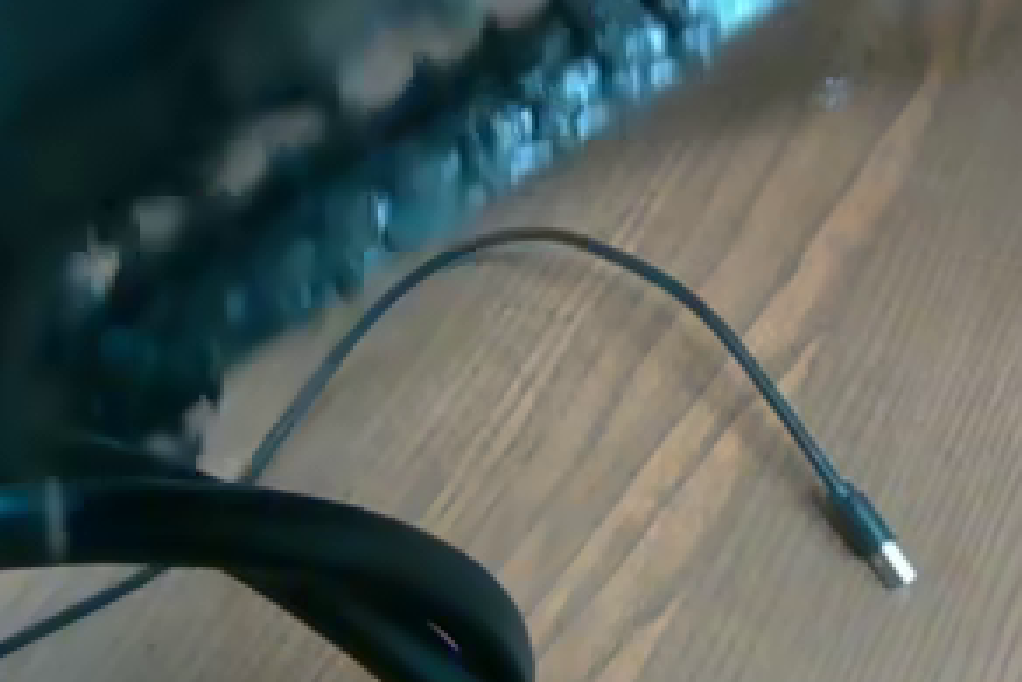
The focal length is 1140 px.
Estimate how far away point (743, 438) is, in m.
0.374
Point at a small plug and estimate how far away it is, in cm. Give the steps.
Pixel: (862, 526)
Opposite edges: (838, 494), (905, 583)
Size in the image = √((905 - 838)² + (583 - 494)²) = 111 px
True size ≈ 3.4 cm
Depth = focal length · true size / size in the image = 1140 · 3.4 / 111 = 34.9 cm
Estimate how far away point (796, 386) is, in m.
0.381
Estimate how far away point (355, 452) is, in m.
0.396
